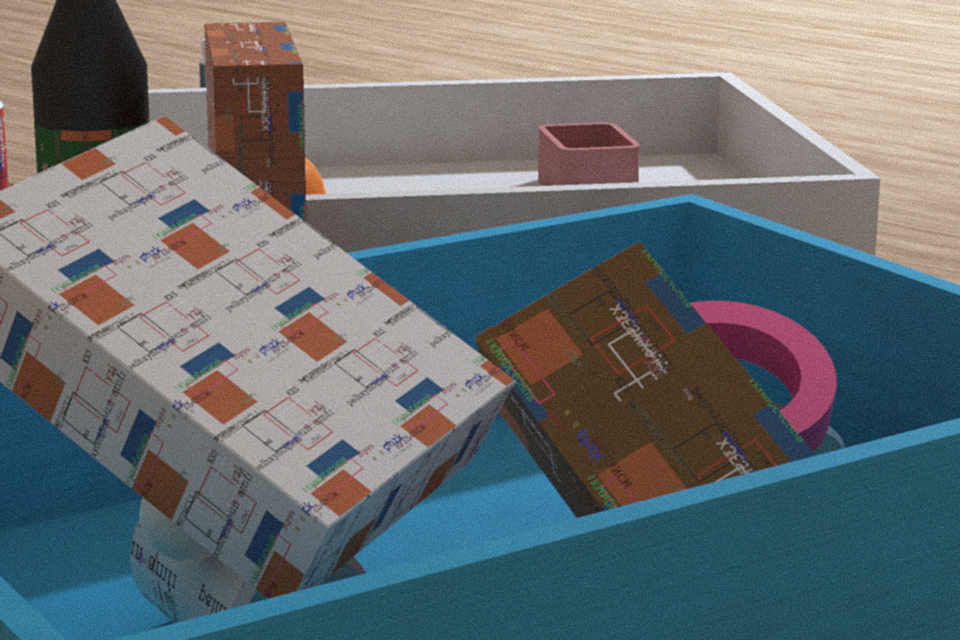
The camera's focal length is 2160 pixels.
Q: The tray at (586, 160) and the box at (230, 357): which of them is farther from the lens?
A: tray
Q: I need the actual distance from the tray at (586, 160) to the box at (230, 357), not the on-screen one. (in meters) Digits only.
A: 0.89
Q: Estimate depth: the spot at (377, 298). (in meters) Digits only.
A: 1.01
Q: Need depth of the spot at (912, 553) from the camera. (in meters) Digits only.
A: 0.97
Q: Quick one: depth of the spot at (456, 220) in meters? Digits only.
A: 1.56
